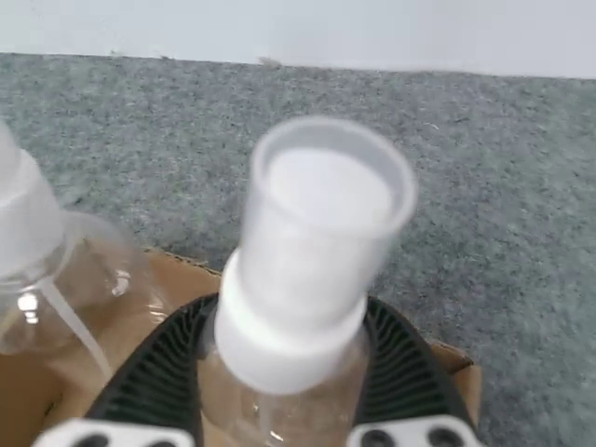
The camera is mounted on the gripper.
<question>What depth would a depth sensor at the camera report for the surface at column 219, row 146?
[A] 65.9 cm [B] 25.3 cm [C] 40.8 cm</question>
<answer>C</answer>
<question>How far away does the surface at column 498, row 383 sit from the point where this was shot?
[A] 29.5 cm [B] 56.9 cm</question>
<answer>A</answer>
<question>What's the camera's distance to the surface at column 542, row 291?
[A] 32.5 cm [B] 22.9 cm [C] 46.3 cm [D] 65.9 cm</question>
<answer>A</answer>
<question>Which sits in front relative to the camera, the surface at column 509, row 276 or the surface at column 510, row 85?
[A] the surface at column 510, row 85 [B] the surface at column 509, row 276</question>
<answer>B</answer>
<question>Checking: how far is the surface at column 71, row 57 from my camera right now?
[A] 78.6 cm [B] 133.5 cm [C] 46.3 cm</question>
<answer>C</answer>
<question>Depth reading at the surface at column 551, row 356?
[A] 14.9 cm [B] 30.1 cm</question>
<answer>B</answer>
